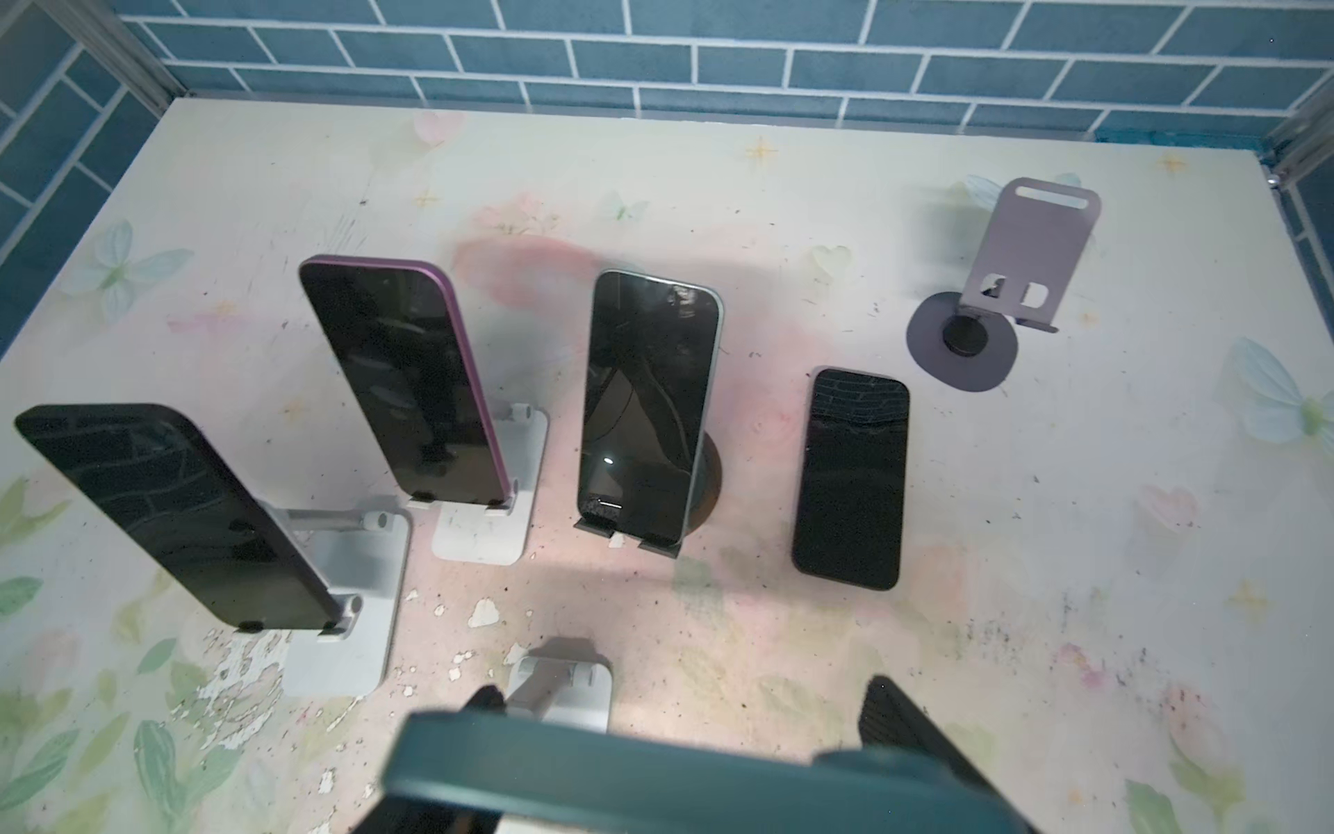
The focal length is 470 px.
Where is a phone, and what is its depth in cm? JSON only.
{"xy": [850, 505], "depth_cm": 33.6}
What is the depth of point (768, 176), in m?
0.458
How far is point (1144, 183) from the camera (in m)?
0.434
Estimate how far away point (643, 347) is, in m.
0.262
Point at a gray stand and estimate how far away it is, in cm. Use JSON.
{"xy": [354, 545], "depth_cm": 34.1}
